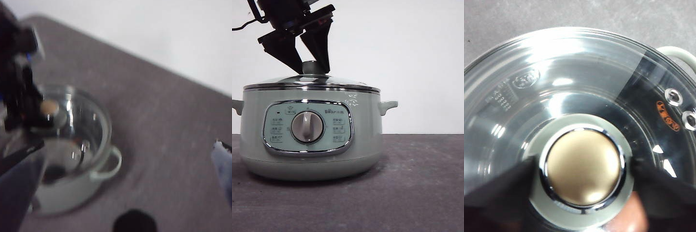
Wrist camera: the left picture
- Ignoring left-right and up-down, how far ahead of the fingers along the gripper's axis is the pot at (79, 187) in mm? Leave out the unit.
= 238
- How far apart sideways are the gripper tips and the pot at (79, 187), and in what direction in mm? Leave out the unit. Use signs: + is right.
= -89
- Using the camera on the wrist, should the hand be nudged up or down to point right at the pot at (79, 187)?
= down
